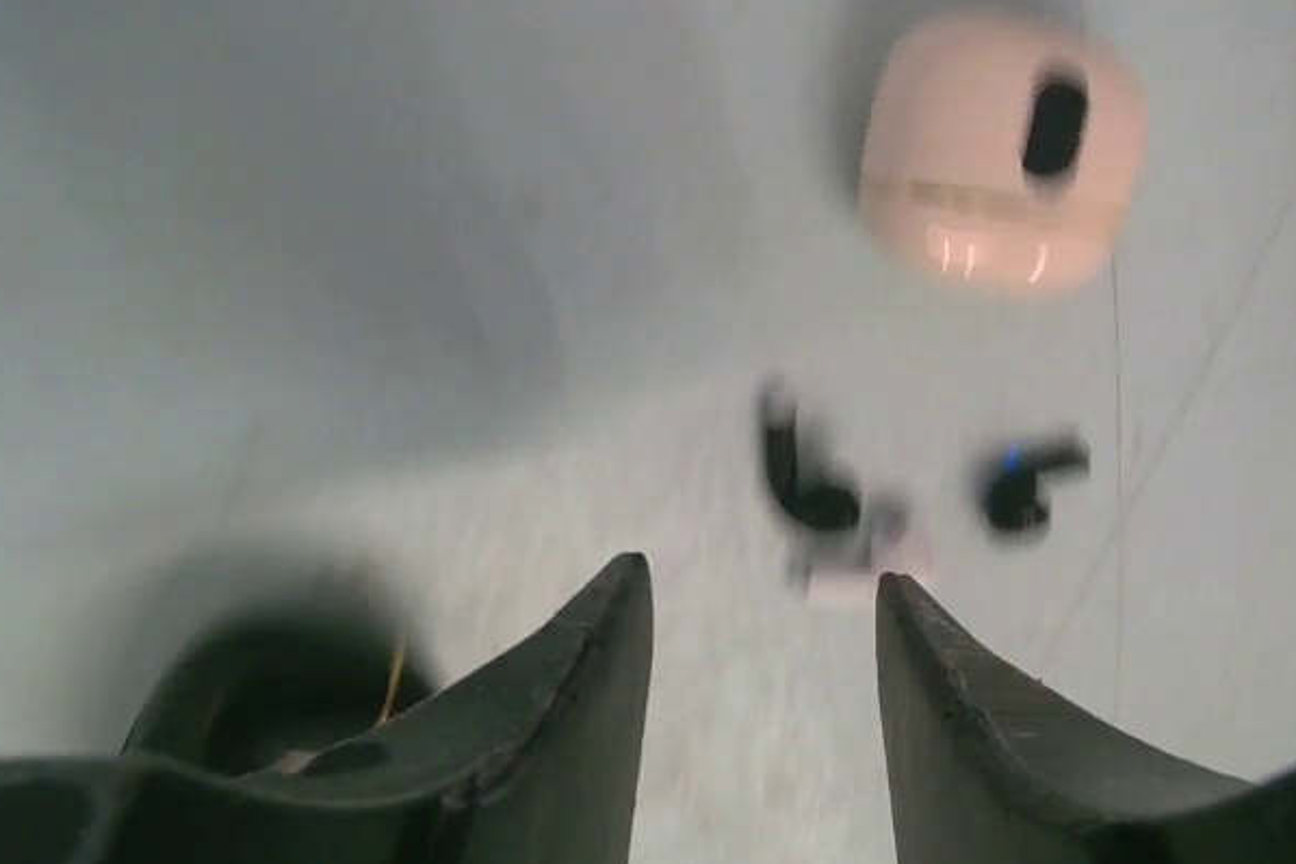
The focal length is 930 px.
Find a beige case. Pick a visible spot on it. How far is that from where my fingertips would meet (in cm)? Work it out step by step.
Where the fingertips would meet: pixel (758, 591), depth ≈ 14.9 cm
Beige case: pixel (1000, 228), depth ≈ 15.9 cm
Forward = object depth - fingertip depth = 15.9 - 14.9 = 1.0 cm
Right of the fingertips ≈ 4.1 cm
Down from the fingertips ≈ -6.1 cm
Distance = sqrt(forward^2 + right^2 + down^2) = sqrt(1.0^2 + 4.1^2 + (-6.1)^2) = 7.4 cm
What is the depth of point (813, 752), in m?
0.224
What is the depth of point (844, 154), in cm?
16.6
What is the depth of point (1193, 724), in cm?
29.6
